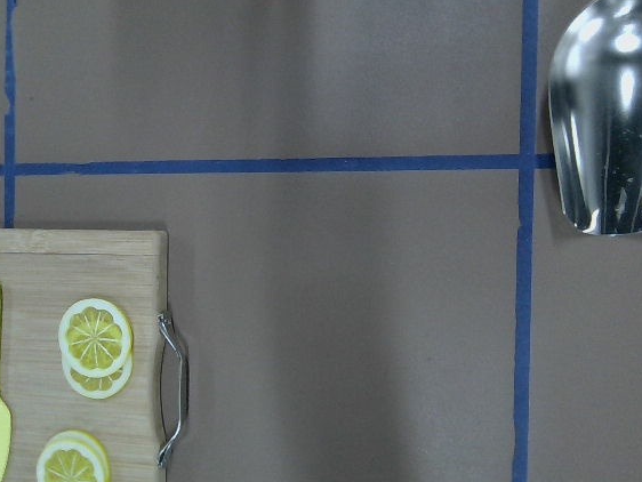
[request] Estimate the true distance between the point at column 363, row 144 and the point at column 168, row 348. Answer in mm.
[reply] Close to 214 millimetres.
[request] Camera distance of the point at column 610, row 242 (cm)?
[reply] Maybe 35.2 centimetres.
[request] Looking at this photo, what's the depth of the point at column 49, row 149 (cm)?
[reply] Looks like 42.6 centimetres.
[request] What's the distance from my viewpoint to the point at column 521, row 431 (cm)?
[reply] Maybe 36.2 centimetres.
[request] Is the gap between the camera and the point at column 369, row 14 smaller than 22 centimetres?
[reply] No.
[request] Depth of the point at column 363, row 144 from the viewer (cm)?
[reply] I'd estimate 38.2 centimetres.
